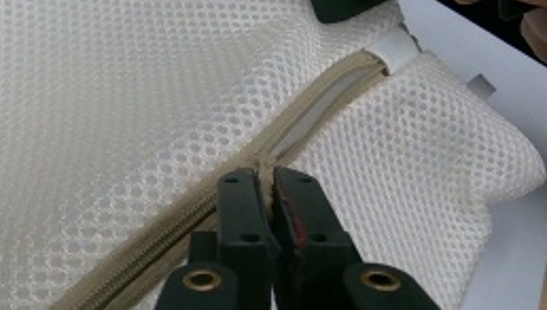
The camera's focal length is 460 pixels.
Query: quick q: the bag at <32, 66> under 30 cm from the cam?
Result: yes
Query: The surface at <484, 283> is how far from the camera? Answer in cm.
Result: 24.8 cm or so.
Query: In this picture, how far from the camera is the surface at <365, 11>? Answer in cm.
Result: Roughly 20.5 cm.
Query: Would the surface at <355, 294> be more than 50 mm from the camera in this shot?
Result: yes
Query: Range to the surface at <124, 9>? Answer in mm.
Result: About 200 mm.
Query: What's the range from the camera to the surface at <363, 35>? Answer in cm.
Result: I'd estimate 21.5 cm.
